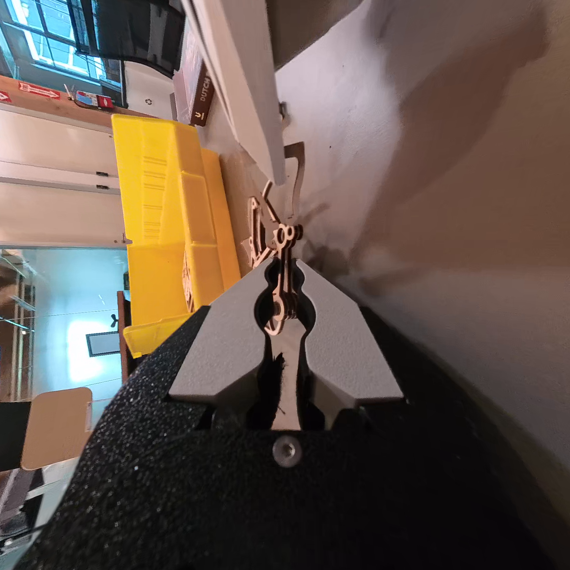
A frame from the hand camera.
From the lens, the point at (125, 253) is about 3.71 meters away.
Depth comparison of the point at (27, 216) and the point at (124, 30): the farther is the point at (27, 216).
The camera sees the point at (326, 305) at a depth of 0.10 meters.
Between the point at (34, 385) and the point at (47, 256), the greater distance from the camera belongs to the point at (47, 256).
